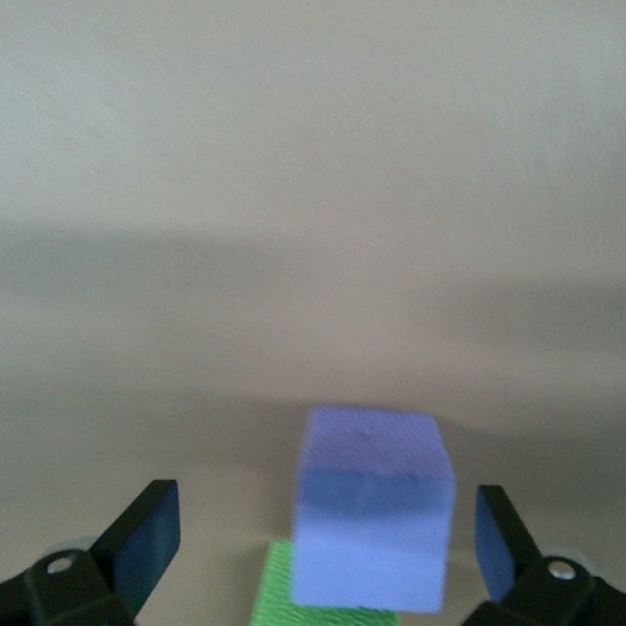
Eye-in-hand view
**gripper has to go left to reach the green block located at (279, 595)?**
yes

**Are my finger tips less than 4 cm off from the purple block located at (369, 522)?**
yes

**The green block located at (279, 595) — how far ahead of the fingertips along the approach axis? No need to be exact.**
approx. 0.06 m

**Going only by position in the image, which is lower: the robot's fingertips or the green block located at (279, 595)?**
the green block located at (279, 595)

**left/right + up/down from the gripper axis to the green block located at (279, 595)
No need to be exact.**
0.03 m to the left, then 0.07 m down

